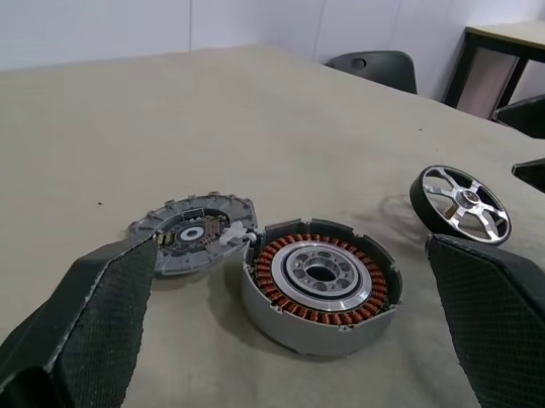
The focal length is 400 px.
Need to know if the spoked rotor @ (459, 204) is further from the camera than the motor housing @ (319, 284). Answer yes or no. Yes
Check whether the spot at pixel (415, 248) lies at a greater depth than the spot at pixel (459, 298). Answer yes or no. Yes
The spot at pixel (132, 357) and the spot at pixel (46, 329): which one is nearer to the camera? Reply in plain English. Pretty sure it's the spot at pixel (46, 329).
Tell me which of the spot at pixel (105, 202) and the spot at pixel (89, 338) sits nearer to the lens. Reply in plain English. The spot at pixel (89, 338) is closest.
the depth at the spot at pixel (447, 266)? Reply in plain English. Looks like 0.095 metres.
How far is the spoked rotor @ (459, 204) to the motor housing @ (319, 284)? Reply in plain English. Roughly 0.155 metres.
